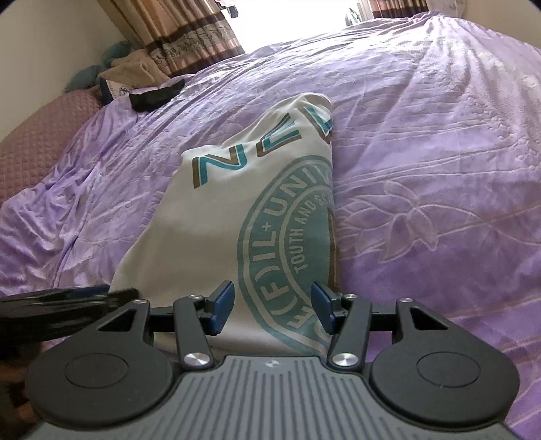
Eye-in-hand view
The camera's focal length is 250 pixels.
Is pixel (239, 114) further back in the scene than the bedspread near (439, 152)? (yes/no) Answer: Yes.
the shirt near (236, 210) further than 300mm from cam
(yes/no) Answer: No.
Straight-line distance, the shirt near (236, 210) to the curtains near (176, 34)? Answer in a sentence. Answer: The shirt near (236, 210) and the curtains near (176, 34) sit about 1734mm from each other.
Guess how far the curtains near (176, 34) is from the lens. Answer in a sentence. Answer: The curtains near (176, 34) lies at roughly 1235mm from the camera.
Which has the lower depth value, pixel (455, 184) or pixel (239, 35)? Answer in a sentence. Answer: Between pixel (455, 184) and pixel (239, 35), the one that comes first in depth is pixel (455, 184).
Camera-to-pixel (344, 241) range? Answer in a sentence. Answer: Measured from the camera, pixel (344, 241) is 189mm away.
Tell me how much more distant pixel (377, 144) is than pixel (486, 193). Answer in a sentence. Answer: Behind pixel (486, 193), at a greater camera distance, sits pixel (377, 144), by 101mm.
